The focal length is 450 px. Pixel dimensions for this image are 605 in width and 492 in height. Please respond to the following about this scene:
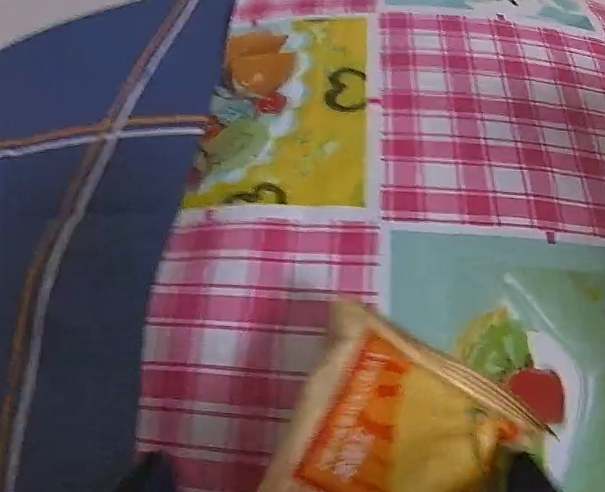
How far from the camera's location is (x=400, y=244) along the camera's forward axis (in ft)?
0.491

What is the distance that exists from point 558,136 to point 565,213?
39 mm

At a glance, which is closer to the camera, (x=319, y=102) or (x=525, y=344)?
(x=525, y=344)

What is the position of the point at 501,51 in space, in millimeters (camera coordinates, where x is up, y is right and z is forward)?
(98, 91, 187)

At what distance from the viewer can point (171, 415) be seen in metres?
0.129

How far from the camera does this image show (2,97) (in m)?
0.250

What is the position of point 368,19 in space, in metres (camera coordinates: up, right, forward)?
(0.116, 0.030, 0.206)

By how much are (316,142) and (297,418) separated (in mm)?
113

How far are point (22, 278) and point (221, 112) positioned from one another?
11.2 cm

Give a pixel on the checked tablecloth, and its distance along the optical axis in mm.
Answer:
[484,141], 168 mm

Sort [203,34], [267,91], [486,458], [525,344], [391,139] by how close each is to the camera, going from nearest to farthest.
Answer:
1. [486,458]
2. [525,344]
3. [391,139]
4. [267,91]
5. [203,34]

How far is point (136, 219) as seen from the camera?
0.561ft

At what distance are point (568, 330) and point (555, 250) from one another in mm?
30

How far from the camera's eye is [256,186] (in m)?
0.170

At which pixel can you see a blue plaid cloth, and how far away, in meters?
(44, 271), 0.166 meters

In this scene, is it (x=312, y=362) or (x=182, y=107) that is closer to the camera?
(x=312, y=362)

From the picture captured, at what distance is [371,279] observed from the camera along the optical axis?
0.144 meters

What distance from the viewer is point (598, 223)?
14.5 cm

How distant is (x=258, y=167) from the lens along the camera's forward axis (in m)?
0.175
